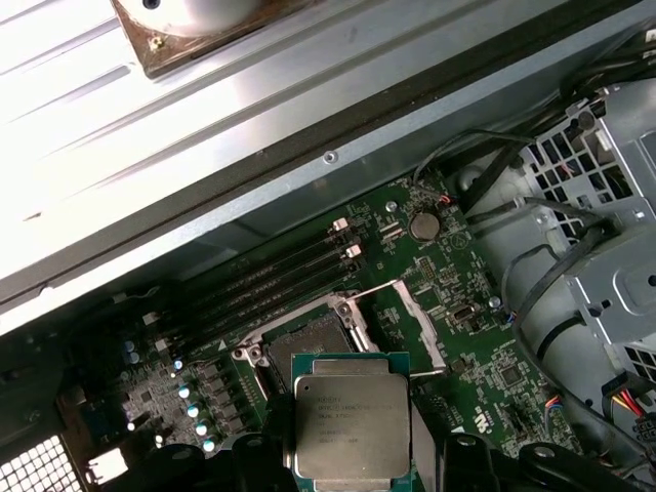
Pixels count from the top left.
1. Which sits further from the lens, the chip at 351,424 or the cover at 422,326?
The cover is the more distant one.
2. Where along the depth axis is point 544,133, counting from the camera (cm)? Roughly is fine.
Maybe 27 cm.
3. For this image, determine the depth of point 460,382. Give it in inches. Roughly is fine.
Point 460,382 sits about 11 in away.
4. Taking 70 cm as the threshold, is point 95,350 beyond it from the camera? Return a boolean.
false
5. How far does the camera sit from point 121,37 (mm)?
I'd say 317 mm.
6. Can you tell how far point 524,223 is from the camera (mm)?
Somewhere near 310 mm.
